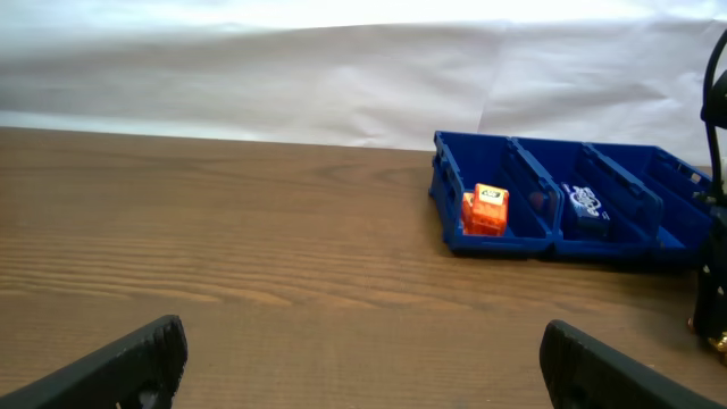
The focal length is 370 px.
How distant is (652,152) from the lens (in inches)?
18.59

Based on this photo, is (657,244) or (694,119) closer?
(657,244)

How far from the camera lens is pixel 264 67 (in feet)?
1.836

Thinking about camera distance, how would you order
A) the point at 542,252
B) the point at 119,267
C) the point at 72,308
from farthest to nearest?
the point at 542,252 > the point at 119,267 > the point at 72,308

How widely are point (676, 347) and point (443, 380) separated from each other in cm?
21.2

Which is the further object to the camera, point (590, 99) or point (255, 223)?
point (590, 99)

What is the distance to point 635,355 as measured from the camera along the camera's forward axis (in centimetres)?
30.1

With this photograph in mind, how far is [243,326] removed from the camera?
303 mm

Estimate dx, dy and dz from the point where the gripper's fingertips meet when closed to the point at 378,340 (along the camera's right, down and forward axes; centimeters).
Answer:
(1.9, 7.4, 20.3)

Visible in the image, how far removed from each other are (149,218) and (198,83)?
25.9 centimetres

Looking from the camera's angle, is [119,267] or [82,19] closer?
[119,267]

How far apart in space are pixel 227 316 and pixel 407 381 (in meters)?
0.156

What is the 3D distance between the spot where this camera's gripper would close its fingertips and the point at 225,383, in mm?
209

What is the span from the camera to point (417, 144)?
619 millimetres

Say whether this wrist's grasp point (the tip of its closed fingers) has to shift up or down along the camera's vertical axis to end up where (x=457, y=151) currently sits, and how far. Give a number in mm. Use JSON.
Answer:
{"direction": "up", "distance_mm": 107}

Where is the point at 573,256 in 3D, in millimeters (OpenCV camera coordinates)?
(232, 54, 391)

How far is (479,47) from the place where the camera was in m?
0.529

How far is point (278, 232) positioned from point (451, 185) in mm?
201

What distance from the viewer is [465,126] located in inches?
23.52

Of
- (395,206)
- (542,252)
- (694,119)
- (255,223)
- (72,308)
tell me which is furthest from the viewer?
(694,119)

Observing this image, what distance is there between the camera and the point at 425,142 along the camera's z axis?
616 mm

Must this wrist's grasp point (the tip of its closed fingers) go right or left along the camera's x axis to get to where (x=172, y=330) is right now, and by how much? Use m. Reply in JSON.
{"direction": "left", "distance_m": 0.048}

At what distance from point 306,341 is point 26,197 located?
1.318 feet

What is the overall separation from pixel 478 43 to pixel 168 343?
1.829ft

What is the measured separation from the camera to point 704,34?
1.715 ft

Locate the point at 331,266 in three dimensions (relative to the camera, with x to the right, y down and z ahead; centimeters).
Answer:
(-2.5, 6.1, 37.2)

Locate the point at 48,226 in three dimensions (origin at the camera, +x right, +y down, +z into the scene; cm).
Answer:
(-33.3, 2.3, 39.5)
